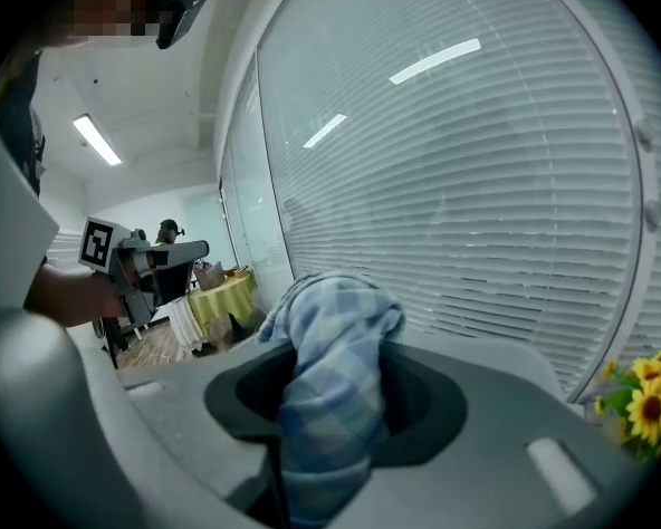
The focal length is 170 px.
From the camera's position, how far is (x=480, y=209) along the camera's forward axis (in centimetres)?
22.3

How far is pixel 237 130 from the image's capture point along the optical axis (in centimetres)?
114.2

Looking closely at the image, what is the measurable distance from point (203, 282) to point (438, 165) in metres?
2.102

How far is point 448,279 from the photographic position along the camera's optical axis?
309 millimetres

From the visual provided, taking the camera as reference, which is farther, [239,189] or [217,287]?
[217,287]

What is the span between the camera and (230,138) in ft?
4.598

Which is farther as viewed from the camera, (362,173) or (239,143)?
(239,143)

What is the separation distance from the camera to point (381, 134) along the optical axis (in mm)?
311

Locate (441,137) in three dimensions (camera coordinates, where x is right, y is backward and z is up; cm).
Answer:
(20.2, -22.5, 23.0)

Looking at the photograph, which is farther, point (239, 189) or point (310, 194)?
point (239, 189)

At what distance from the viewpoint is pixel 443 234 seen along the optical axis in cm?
29.1

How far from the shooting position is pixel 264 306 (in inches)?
78.97

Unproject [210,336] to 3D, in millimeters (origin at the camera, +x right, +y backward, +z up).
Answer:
(-1471, -1759, -895)

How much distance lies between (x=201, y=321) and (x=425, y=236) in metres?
2.101

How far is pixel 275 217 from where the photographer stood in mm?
873

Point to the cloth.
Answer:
(333, 396)

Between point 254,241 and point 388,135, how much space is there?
1.405 m

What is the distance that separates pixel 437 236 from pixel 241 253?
2.520 metres
